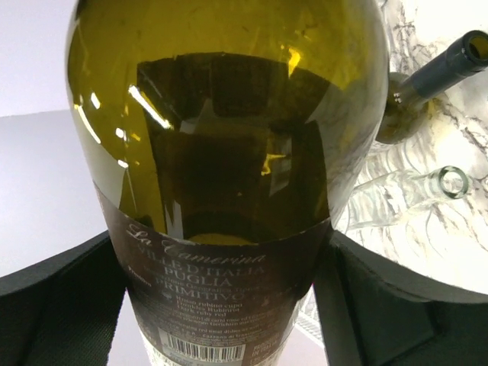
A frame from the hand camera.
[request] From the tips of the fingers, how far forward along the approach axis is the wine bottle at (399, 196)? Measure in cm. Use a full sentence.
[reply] In the gripper's forward direction, the gap from the tips to the wine bottle at (399, 196) measures 17.1 cm.
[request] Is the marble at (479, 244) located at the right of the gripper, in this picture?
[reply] yes
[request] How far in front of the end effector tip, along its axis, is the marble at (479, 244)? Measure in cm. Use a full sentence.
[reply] The forward offset of the marble at (479, 244) from the gripper's fingertips along the gripper's axis is 7.4 cm.
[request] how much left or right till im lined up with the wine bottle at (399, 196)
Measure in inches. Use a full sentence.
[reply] For the fingers to line up with the wine bottle at (399, 196), the hand should shift 8.3 in right.
